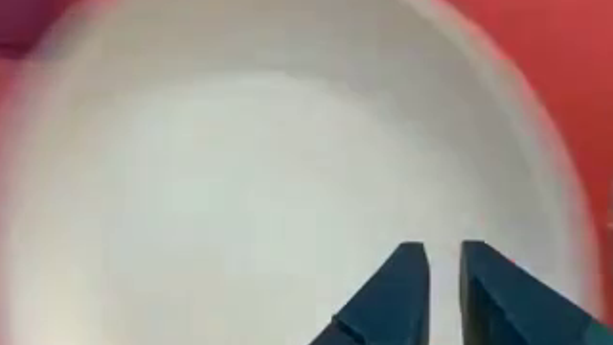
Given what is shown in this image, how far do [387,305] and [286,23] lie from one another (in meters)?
0.179

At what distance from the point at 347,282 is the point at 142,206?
10.4cm

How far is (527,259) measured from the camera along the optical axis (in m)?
0.194

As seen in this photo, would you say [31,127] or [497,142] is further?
[31,127]

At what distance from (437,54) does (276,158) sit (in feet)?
0.286

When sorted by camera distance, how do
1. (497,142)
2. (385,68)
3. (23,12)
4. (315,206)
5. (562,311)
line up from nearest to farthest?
1. (562,311)
2. (497,142)
3. (385,68)
4. (315,206)
5. (23,12)

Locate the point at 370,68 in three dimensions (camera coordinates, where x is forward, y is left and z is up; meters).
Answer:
(0.229, -0.024, 0.039)

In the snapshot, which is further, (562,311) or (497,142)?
(497,142)

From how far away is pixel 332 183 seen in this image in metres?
0.247

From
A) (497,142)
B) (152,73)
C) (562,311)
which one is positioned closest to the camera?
(562,311)

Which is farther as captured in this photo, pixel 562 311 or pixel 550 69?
pixel 550 69

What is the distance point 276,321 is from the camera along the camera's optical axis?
26.0cm

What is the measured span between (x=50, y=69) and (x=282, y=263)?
0.422ft

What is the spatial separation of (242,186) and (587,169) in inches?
5.42

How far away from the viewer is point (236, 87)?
0.873 feet

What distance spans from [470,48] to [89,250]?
203 mm

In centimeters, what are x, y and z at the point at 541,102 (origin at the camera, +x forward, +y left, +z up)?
(21.5, -8.5, 2.5)

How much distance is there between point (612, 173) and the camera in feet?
0.670

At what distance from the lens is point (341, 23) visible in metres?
0.224

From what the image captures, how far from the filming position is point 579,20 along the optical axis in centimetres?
20.8

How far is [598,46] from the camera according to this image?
205 millimetres

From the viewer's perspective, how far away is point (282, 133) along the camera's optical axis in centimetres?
25.7

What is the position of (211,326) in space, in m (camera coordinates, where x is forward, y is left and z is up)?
(0.275, 0.039, -0.066)
